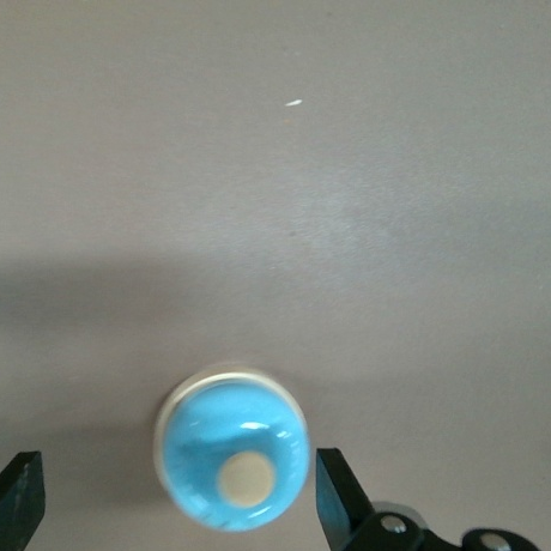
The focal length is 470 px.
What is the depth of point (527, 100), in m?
0.202
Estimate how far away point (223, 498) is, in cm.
16.6
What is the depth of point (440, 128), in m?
0.201
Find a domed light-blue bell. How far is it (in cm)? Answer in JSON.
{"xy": [229, 434], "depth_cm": 16.9}
